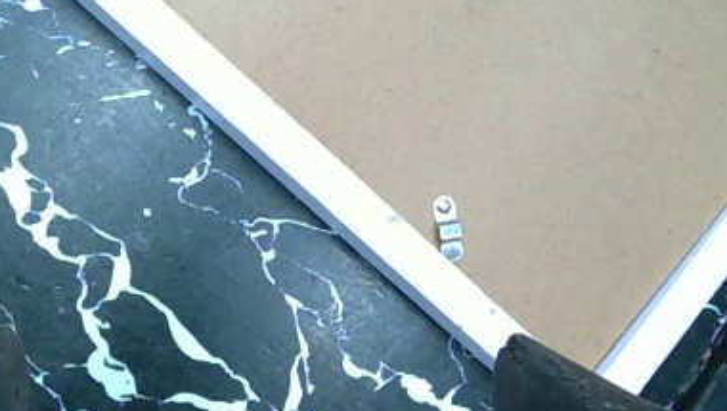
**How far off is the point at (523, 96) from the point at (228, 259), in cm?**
~12.1 centimeters.

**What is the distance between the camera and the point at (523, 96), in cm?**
~30.9 centimeters.

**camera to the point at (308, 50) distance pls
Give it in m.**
~0.289 meters.

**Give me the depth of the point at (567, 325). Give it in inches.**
~12.2 inches.

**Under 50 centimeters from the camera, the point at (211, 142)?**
Yes.

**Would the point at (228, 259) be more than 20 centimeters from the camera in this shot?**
Yes.

